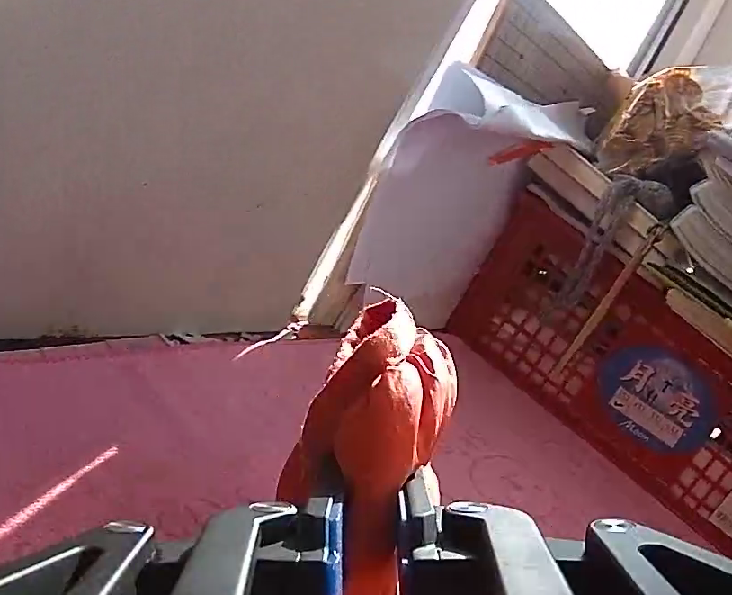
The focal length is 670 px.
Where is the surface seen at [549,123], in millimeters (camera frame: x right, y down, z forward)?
(145, -138, 507)

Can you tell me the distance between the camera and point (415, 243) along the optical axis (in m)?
0.490

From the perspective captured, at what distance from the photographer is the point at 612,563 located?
3.15 inches

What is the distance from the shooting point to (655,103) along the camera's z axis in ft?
1.605

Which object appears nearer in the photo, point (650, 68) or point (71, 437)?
point (71, 437)

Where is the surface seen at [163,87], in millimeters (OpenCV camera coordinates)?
(-87, -90, 270)

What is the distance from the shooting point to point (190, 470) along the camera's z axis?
267 mm

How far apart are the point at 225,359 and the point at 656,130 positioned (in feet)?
1.230

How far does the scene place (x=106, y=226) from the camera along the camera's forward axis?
292 millimetres

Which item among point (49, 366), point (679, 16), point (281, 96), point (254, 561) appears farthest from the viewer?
point (679, 16)

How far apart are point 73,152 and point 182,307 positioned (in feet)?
0.400

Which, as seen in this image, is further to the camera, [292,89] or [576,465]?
[576,465]

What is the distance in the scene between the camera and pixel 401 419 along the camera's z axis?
0.118 m

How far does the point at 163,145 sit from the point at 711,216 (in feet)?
1.252

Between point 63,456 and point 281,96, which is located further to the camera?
point 281,96

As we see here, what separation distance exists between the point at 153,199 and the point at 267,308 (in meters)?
0.128

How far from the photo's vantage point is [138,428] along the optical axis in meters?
0.274

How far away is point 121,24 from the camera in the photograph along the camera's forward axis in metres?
0.237

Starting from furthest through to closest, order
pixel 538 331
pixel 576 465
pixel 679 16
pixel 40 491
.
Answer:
pixel 679 16 > pixel 538 331 > pixel 576 465 > pixel 40 491

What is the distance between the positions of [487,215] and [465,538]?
0.467 metres

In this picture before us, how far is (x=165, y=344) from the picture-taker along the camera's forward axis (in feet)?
1.124

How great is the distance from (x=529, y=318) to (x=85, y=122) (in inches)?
15.95

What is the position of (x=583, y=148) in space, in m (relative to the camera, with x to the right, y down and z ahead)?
(0.178, -0.124, 0.525)
